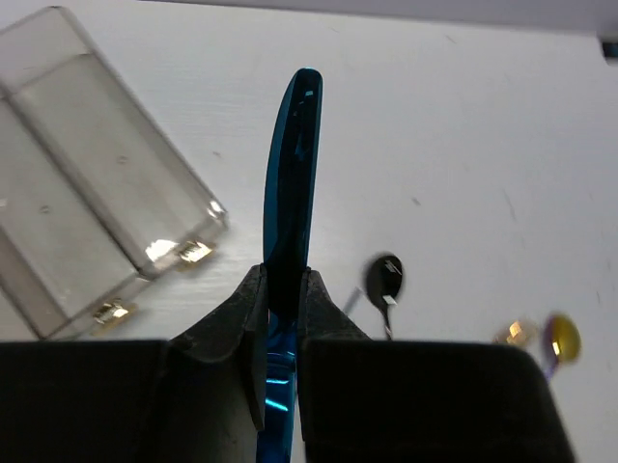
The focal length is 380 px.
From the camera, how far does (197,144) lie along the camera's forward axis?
368mm

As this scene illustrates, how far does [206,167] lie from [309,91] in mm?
265

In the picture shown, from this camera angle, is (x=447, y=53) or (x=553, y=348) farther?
(x=447, y=53)

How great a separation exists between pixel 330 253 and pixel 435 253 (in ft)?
0.359

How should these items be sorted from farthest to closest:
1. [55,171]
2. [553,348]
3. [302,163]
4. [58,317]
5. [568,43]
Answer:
[568,43] → [553,348] → [55,171] → [58,317] → [302,163]

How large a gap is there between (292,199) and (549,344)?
384mm

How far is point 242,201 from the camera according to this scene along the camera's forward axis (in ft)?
1.196

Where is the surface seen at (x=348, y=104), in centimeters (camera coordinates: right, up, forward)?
(4.9, 13.8, 40.0)

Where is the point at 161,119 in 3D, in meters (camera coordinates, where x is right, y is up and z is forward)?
(-0.136, 0.113, 0.367)

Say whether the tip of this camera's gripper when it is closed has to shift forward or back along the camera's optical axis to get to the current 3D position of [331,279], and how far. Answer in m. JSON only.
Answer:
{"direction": "forward", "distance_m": 0.214}

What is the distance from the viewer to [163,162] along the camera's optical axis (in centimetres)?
36.0

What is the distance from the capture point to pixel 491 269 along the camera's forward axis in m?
0.390

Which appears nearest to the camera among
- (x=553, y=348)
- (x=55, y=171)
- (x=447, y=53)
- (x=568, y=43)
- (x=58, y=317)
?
(x=58, y=317)

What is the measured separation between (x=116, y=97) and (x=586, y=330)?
53.4cm

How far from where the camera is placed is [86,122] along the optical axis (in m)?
0.355

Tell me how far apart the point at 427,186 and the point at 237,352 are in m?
0.366

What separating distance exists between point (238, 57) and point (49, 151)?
0.668 feet

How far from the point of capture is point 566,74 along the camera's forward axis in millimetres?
451

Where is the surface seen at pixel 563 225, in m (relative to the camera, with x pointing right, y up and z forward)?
(0.288, 0.011, 0.413)

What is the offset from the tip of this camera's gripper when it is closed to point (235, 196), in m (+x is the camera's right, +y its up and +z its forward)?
(-0.059, 0.054, 0.215)

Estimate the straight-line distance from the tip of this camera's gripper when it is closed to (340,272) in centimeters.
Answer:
22.2

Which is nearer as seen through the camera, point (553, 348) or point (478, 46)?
point (553, 348)

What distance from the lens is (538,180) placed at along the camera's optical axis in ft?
1.373

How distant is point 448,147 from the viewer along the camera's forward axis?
0.409 meters

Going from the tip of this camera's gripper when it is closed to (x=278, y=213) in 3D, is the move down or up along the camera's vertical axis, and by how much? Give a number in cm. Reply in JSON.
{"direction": "up", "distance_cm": 2.4}

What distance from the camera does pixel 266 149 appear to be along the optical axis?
1.237 ft

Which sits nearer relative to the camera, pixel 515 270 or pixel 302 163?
pixel 302 163
